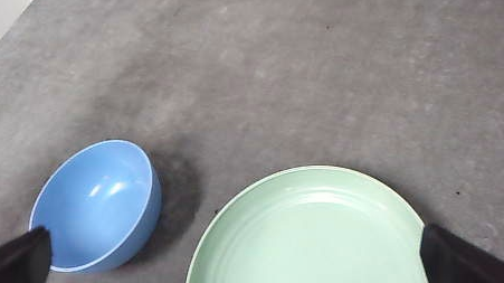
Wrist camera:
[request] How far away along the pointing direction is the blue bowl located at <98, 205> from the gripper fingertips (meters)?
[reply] 0.355
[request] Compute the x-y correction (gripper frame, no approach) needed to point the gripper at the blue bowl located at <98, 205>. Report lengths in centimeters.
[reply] 14.3 left, then 20.1 down
